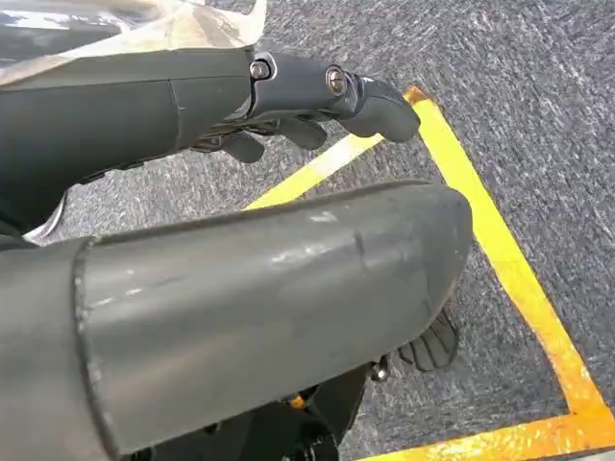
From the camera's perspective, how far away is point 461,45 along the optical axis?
484mm

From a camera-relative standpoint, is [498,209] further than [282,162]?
No

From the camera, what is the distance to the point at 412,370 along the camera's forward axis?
524mm

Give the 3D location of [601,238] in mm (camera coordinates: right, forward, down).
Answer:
(301, 416, 8)

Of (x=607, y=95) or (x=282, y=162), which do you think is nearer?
(x=607, y=95)

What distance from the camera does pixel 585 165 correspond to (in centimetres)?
42.2

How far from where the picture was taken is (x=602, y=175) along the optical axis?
415 millimetres

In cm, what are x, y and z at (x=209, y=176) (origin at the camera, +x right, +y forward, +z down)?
(-17.5, 73.1, -9.6)

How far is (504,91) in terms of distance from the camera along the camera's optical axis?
0.461 meters

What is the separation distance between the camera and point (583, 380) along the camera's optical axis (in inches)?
16.72

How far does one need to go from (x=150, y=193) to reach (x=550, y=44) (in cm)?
69.7

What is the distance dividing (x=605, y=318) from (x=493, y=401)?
0.153m

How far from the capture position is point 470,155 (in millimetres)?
486

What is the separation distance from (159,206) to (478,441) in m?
0.660

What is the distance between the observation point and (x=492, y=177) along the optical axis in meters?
0.472

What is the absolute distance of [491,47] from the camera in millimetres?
467

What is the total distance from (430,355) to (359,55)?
403mm

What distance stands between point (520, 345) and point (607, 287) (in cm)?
10.6

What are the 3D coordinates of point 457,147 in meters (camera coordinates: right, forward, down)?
(0.180, 0.492, -0.100)

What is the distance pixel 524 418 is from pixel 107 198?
855 millimetres

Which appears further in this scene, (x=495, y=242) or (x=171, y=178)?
(x=171, y=178)
